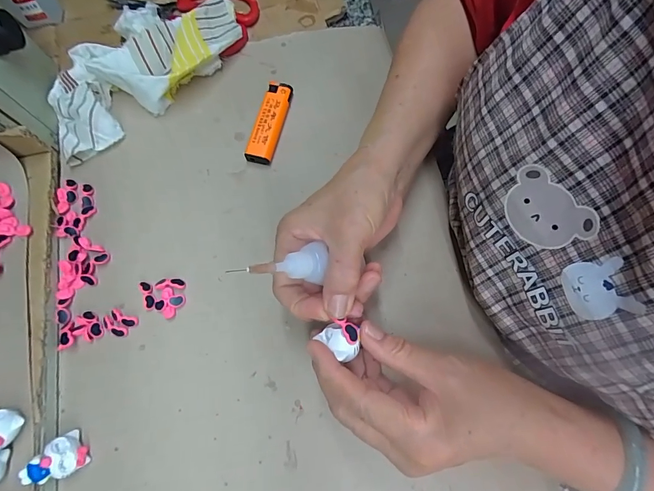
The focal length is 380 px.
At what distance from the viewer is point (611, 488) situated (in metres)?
0.221

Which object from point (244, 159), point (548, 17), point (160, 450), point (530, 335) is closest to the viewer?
point (548, 17)

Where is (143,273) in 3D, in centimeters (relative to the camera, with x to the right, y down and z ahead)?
(-15.0, 2.2, 31.3)

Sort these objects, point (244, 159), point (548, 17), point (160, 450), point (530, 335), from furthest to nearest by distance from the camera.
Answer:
point (244, 159) > point (160, 450) > point (530, 335) > point (548, 17)

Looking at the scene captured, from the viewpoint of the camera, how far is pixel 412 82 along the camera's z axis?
0.946 feet

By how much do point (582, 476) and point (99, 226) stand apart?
0.394 metres

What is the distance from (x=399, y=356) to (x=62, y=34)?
469 mm

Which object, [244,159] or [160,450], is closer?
[160,450]

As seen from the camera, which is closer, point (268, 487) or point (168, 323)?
point (268, 487)

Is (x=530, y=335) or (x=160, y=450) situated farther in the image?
(x=160, y=450)

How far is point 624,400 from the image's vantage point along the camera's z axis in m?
0.211

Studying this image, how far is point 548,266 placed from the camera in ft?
0.729

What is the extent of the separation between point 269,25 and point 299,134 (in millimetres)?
140

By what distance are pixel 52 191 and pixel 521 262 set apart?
37.6cm

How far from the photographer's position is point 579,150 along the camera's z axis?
19.3 cm

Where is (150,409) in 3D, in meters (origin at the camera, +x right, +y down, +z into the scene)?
(-0.130, 0.121, 0.286)

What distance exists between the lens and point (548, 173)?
0.685 ft

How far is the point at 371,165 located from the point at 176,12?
304 millimetres

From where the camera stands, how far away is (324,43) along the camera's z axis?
384 millimetres

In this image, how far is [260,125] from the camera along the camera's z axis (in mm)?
338

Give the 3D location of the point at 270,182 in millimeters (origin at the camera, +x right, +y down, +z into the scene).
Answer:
(-50, -57, 336)

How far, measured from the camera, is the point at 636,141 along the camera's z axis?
170 mm

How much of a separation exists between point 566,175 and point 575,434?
0.151 metres
